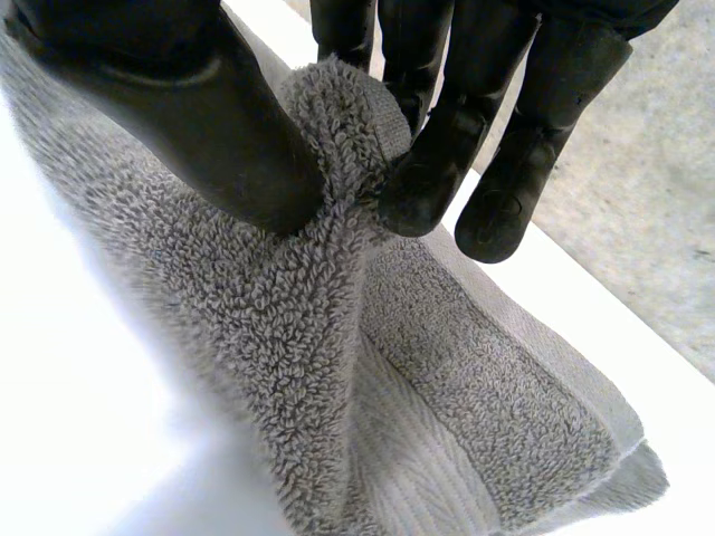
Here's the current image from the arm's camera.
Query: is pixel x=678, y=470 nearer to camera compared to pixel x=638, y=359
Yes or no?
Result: yes
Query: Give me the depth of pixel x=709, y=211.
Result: about 51.4 centimetres
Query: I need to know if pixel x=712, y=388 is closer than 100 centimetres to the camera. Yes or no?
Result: yes
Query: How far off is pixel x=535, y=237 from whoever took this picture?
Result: about 59.8 centimetres
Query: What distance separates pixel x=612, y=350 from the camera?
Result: about 46.6 centimetres
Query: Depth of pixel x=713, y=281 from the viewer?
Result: about 52.4 centimetres
